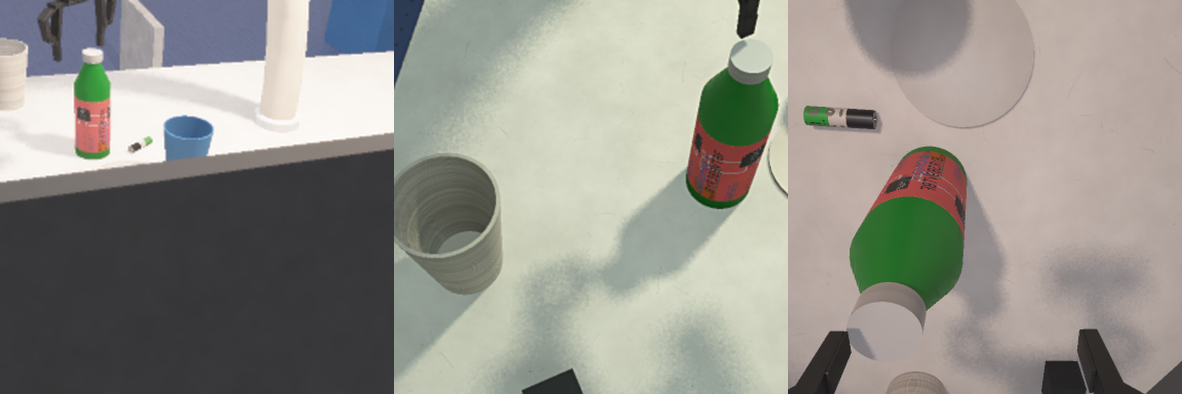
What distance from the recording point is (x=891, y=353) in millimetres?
159

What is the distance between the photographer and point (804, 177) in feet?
1.037

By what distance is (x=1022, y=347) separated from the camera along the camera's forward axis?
1.275ft

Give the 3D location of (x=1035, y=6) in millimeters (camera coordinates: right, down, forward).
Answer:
(36, -134, 273)

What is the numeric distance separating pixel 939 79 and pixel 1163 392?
2.000 feet

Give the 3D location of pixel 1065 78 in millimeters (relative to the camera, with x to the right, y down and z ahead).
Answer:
(61, -89, 292)

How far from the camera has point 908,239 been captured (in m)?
0.182

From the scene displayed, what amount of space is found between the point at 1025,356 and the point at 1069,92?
26.2 cm

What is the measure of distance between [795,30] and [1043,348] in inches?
13.79

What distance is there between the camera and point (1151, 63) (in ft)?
0.949

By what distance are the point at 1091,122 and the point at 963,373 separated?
0.279 m

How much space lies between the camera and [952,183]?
0.837ft

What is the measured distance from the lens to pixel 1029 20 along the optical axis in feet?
0.906

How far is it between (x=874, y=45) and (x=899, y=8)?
3.1 cm

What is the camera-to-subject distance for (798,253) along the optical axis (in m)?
0.342

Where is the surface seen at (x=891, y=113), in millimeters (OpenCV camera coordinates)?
(-71, -64, 299)

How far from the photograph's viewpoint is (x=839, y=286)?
35.6 centimetres
